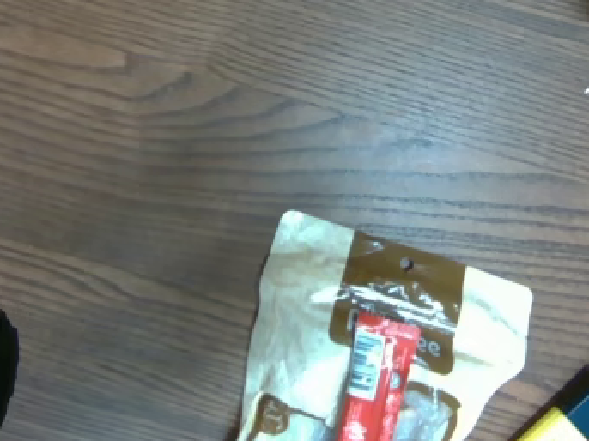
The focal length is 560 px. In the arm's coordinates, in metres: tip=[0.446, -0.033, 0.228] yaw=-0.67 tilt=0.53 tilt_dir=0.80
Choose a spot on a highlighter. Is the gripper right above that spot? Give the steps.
Highlighter: at (572, 421)
Where the gripper would land: (283, 231)
Offset right in the picture ≈ 0.164 m
Offset up in the picture ≈ -0.106 m
Picture right, in the arm's axes = (cos(yaw), sin(yaw)) = (cos(-0.67), sin(-0.67)) = (0.784, -0.621)
Picture up, in the arm's axes = (-sin(yaw), cos(yaw)) = (0.621, 0.784)
Move = offset right * picture right + offset up * picture up = 0.164 * (0.784, -0.621) + (-0.106) * (0.621, 0.784) = (0.063, -0.185) m
Goal = tip + move = (0.446, -0.033) + (0.063, -0.185) = (0.509, -0.218) m
Length of the move = sqrt(0.063^2 + (-0.185)^2) = 0.195 m
Lined up (within 0.02 m)? 0.195 >= 0.02, so no
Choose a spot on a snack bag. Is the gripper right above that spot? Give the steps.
Snack bag: at (340, 273)
Where the gripper would land: (283, 231)
Offset right in the picture ≈ 0.032 m
Offset up in the picture ≈ -0.023 m
Picture right, in the arm's axes = (cos(yaw), sin(yaw)) = (cos(-0.67), sin(-0.67)) = (0.784, -0.621)
Picture up, in the arm's axes = (-sin(yaw), cos(yaw)) = (0.621, 0.784)
Move = offset right * picture right + offset up * picture up = 0.032 * (0.784, -0.621) + (-0.023) * (0.621, 0.784) = (0.011, -0.038) m
Goal = tip + move = (0.446, -0.033) + (0.011, -0.038) = (0.457, -0.071) m
Length of the move = sqrt(0.011^2 + (-0.038)^2) = 0.040 m
Lined up (within 0.02 m)? 0.040 >= 0.02, so no
